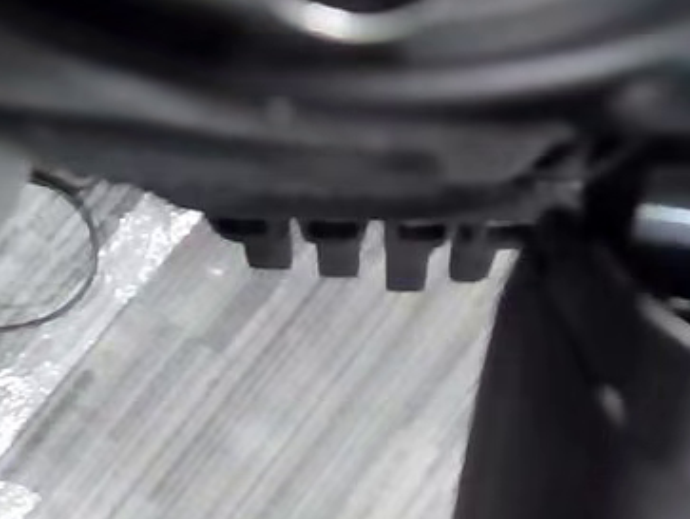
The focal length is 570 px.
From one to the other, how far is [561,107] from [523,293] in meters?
0.026

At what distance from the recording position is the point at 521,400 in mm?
63

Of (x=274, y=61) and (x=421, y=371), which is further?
(x=421, y=371)

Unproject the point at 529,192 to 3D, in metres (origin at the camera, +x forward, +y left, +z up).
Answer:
(0.068, -0.022, 0.008)

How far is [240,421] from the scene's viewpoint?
2.425 ft

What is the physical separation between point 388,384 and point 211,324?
0.826ft

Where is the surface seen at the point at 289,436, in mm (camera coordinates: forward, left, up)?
(747, 72, -234)

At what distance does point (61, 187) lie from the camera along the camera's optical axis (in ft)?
2.009

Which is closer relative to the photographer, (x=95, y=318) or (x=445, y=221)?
(x=445, y=221)

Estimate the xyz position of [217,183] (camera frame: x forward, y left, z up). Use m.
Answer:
(0.070, 0.015, 0.009)

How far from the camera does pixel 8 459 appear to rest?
0.665 meters

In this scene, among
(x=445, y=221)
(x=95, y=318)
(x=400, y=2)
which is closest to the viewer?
(x=400, y=2)

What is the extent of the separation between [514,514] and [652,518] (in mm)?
18

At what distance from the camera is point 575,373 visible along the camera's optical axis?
5.5 centimetres

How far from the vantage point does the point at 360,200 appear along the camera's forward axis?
77 millimetres

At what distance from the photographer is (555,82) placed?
1.81 inches

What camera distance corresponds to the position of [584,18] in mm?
43

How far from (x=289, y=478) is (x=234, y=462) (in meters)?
0.075

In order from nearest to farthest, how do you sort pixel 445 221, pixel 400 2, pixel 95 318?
pixel 400 2 < pixel 445 221 < pixel 95 318

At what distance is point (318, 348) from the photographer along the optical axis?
29.63 inches

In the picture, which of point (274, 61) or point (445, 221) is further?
point (445, 221)

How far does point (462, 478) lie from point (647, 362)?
38mm

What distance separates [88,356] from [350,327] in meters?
0.316
